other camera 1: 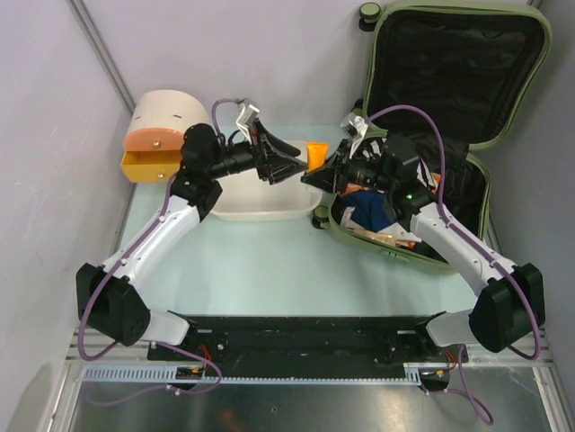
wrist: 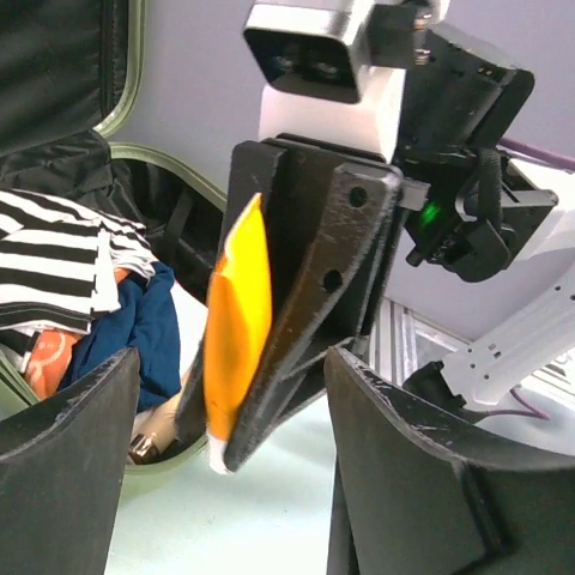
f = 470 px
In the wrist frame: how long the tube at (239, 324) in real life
4.0 in
